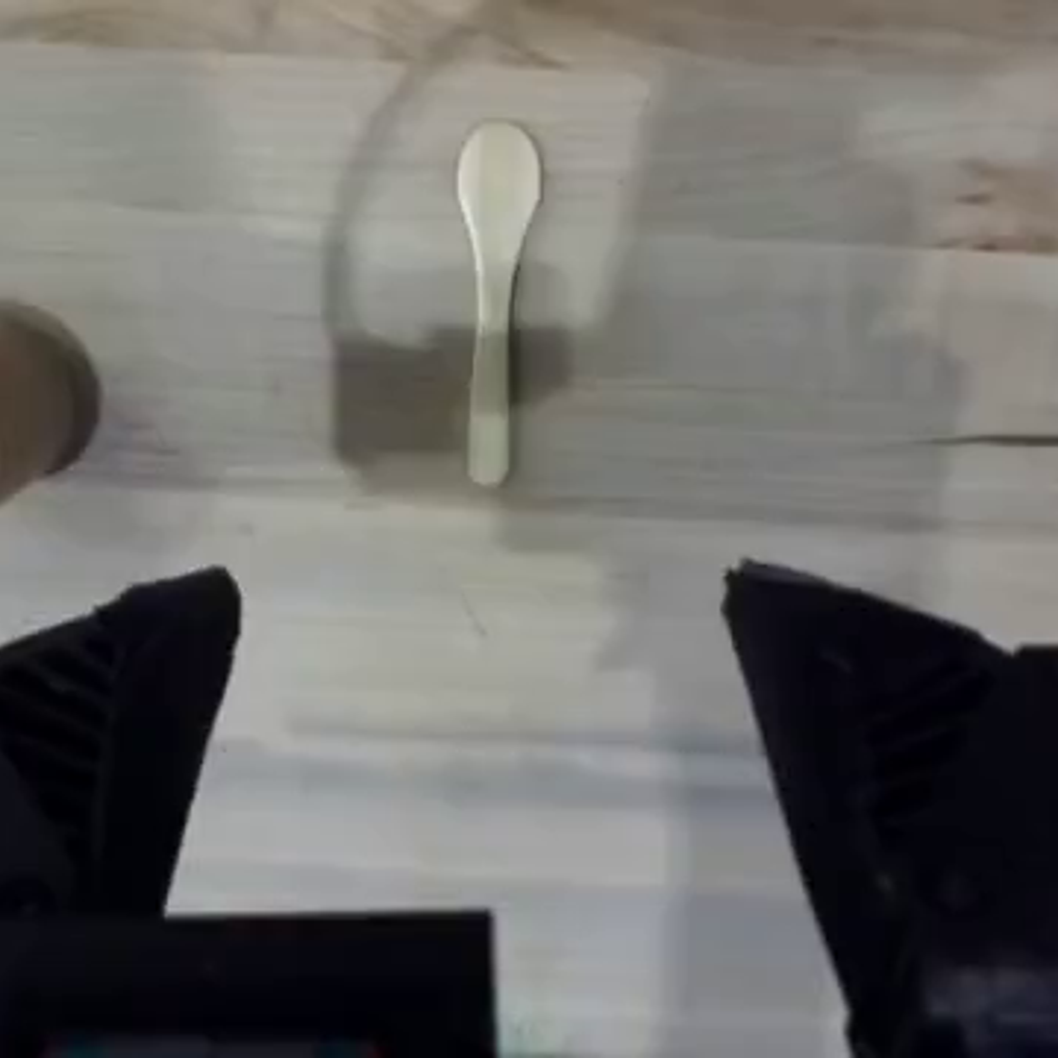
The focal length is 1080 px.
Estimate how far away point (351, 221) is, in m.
0.329
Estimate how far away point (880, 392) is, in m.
0.340
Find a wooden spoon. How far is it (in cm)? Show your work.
Position in the image: (498, 180)
Edge pixels: (499, 121), (499, 483)
Size in the image = 483 - 121 = 362 px
Actual size ≈ 11.0 cm
Distance from the camera = focal length × actual size / size in the image = 1080 × 11.0 / 362 = 32.8 cm
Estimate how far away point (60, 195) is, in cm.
32.9
